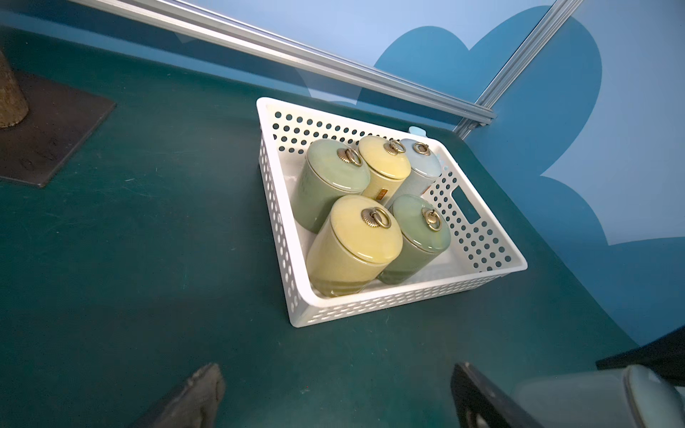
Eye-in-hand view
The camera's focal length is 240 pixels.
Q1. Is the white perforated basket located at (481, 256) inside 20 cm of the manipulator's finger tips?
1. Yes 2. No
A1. 2

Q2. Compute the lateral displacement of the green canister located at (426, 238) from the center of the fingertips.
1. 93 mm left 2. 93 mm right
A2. 2

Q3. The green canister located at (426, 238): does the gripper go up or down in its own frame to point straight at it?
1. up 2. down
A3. 2

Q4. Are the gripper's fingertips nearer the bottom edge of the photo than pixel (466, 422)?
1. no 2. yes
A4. 1

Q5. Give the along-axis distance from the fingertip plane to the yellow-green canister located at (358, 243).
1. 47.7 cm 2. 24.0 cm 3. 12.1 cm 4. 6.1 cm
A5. 3

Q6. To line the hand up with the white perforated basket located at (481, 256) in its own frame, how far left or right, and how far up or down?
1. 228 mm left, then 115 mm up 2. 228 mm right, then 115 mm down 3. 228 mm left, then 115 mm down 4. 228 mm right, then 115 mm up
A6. 2

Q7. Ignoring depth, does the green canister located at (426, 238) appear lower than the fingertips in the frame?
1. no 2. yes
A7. 1

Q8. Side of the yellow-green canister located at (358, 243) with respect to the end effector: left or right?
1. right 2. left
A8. 1

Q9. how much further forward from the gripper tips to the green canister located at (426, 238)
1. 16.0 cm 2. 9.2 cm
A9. 1

